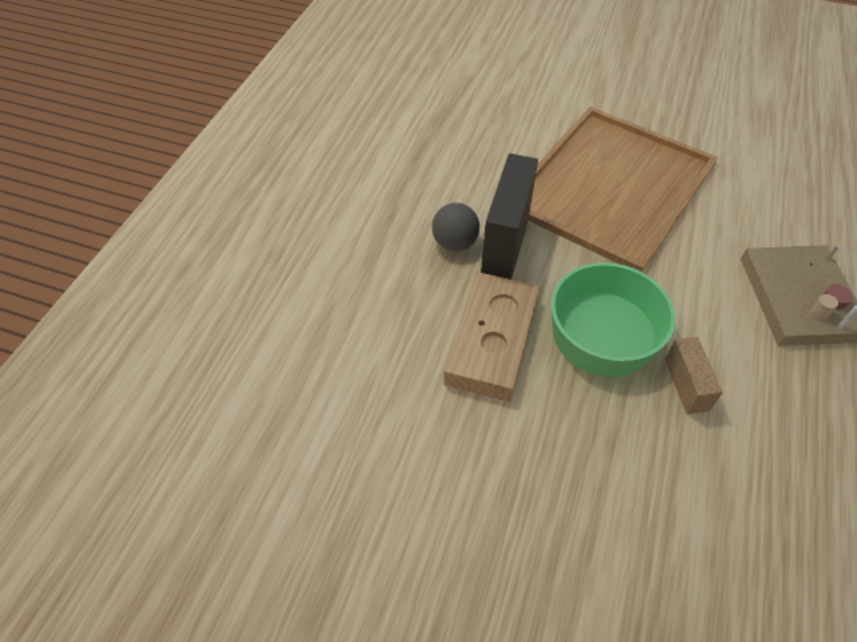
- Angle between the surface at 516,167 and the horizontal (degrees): 0 degrees
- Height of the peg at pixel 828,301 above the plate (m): 0.024 m
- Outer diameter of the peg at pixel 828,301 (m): 0.019 m
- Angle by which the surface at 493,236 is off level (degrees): 90 degrees
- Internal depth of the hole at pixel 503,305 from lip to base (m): 0.006 m
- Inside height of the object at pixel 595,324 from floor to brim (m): 0.040 m
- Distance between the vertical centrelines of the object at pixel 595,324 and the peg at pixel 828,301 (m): 0.229 m
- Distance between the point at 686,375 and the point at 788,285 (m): 0.191 m
